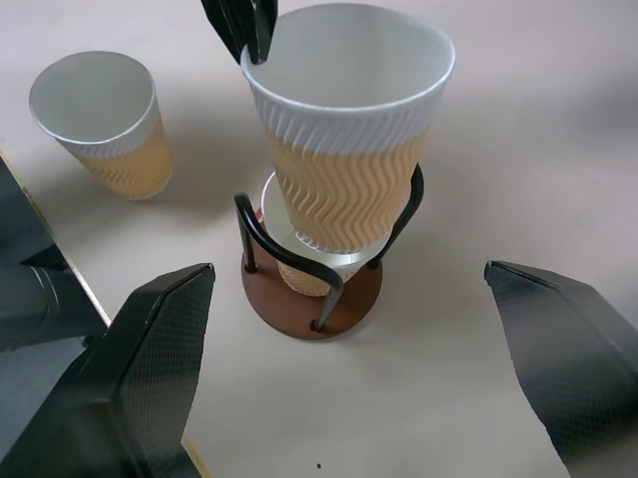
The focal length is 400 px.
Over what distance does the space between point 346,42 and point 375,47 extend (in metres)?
0.012

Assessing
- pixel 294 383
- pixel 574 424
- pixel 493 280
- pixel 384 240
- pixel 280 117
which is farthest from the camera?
pixel 294 383

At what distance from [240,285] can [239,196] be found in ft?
0.369

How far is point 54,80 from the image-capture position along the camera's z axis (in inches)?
9.72

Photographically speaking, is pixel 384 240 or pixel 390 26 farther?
pixel 384 240

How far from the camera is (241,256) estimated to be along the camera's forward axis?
300mm

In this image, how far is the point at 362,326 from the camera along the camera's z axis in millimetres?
289

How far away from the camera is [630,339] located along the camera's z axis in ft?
0.213

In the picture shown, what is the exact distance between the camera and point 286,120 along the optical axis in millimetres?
130

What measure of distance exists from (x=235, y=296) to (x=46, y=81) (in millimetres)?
185

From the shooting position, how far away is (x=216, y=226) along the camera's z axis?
1.013 ft

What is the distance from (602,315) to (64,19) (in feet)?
1.606

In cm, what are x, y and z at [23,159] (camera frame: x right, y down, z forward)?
(-23.9, -6.4, 31.2)

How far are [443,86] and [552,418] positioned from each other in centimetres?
10.4

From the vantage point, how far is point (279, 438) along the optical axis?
0.838 ft

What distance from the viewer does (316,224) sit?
0.176m

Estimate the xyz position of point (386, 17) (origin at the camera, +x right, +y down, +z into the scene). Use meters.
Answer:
(0.027, -0.088, 0.157)

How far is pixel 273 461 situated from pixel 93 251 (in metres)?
0.197

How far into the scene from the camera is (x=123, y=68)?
0.261 m

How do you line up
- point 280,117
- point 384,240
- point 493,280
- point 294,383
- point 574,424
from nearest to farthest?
1. point 574,424
2. point 493,280
3. point 280,117
4. point 384,240
5. point 294,383

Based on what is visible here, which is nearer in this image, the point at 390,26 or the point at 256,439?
the point at 390,26

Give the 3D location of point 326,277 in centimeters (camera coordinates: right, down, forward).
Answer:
(0.3, 1.8, 18.5)

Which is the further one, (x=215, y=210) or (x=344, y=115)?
(x=215, y=210)
